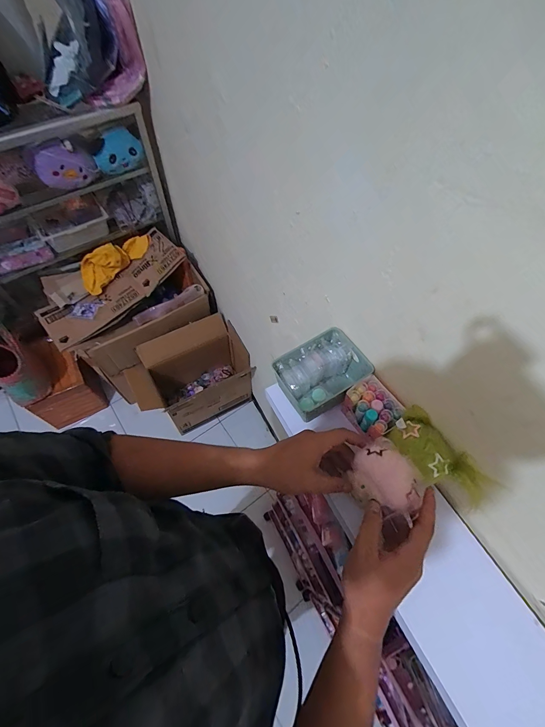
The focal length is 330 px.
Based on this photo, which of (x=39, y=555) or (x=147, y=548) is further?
(x=147, y=548)

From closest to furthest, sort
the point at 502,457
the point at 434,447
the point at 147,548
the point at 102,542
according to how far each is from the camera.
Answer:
the point at 102,542 → the point at 147,548 → the point at 502,457 → the point at 434,447

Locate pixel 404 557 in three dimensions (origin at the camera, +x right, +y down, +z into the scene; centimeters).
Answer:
(15.4, 22.5, 38.6)

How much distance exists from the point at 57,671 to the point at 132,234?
4.772 ft

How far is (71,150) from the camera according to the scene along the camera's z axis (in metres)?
0.98

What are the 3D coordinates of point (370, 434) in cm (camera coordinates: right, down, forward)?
(14.8, 10.7, 49.6)

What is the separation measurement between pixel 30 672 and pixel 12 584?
0.05 meters

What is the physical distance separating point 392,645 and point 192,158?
1.51m

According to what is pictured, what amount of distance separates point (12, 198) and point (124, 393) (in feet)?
2.69

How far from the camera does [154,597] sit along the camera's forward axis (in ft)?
0.88

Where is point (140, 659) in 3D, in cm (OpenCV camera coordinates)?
(-9.0, 20.1, 22.5)

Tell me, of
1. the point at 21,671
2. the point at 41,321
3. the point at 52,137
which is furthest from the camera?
the point at 41,321

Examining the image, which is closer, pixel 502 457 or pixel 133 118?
pixel 502 457

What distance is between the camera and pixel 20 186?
3.522 feet

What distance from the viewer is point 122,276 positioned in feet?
4.42

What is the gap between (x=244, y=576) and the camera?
399mm

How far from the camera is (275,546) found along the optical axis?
1.36 meters

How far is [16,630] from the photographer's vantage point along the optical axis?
0.19m

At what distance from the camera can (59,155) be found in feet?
3.22

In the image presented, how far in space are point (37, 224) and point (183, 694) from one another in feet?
4.66

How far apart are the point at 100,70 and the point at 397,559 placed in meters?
1.36

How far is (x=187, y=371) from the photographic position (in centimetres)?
151.7
